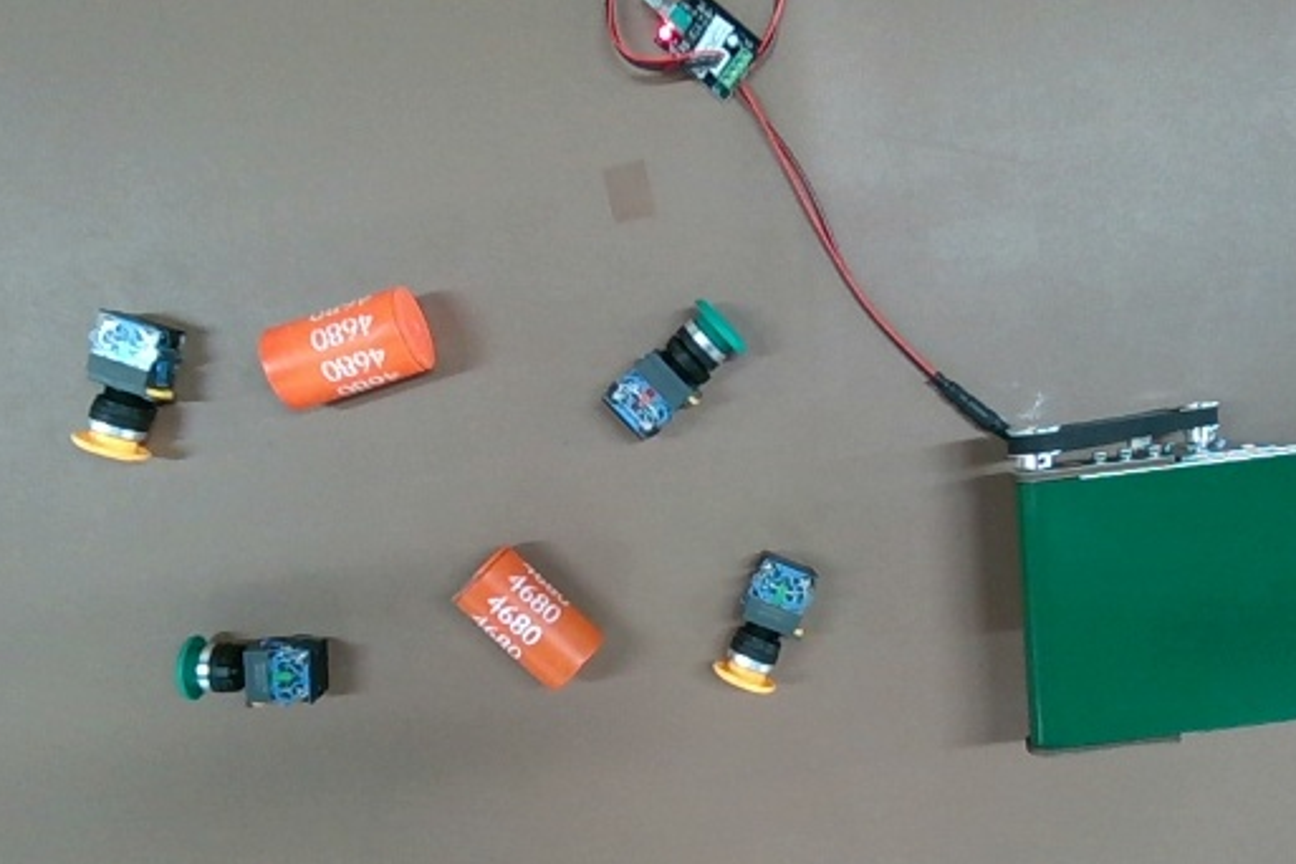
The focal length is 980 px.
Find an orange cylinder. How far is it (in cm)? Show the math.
Location: (354, 347)
Edges: (265, 377), (426, 324)
Size in the image = √((426 - 265)² + (377 - 324)²) = 169 px
Real size ≈ 8.9 cm
Distance = focal length × real size / size in the image = 980 × 8.9 / 169 = 51.6 cm
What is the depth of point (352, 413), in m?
0.57
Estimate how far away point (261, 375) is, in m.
0.56
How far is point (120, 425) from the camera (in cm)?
53.9
